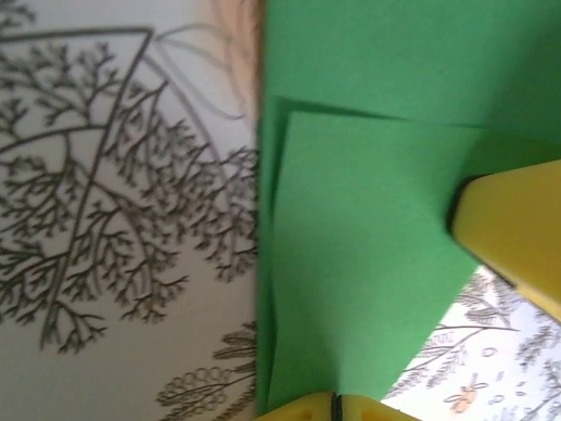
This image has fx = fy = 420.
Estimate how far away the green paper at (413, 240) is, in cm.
10.2
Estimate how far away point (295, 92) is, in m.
0.07
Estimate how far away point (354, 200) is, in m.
0.09
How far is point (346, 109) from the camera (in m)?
0.08
